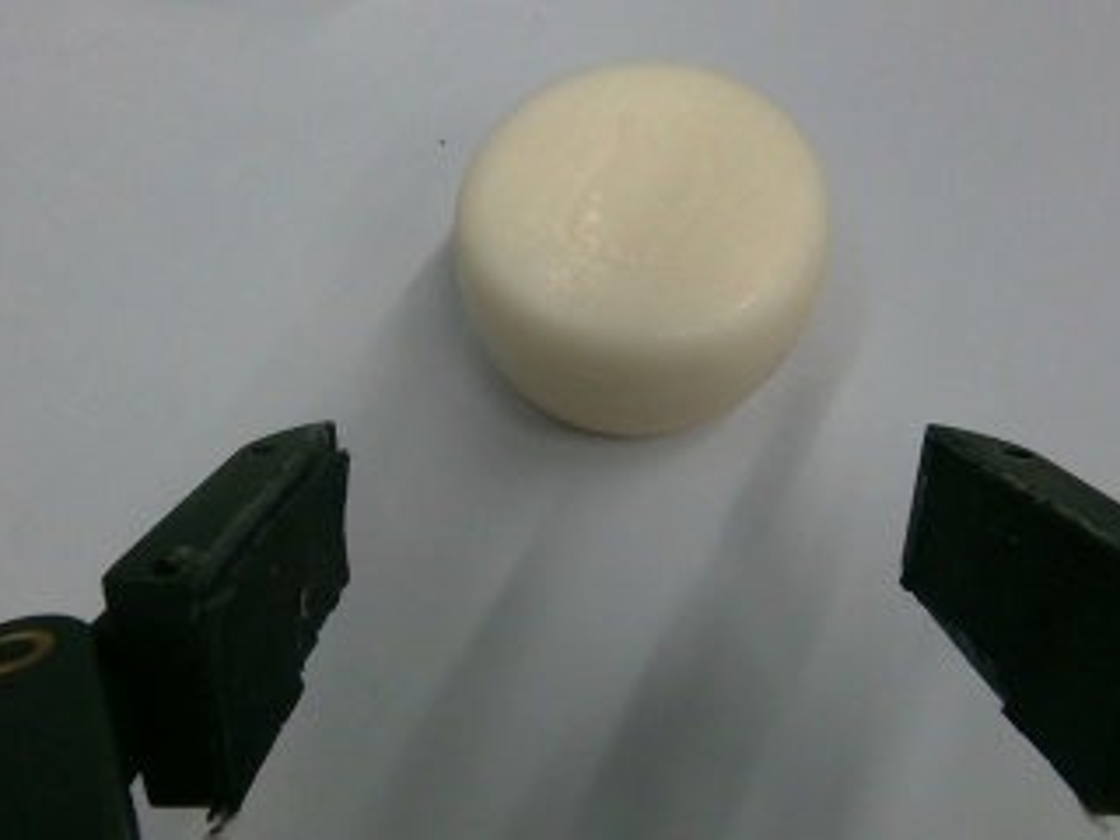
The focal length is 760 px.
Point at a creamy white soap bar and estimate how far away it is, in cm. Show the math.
Position in the image: (645, 201)
Endpoints: (456, 248), (824, 248)
Span in the image = 824 - 456 = 368 px
Physical span ≈ 6.0 cm
Depth = focal length · physical span / span in the image = 760 · 6.0 / 368 = 12.4 cm
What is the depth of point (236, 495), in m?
0.076
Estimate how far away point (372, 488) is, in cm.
14.4
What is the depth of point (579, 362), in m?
0.118
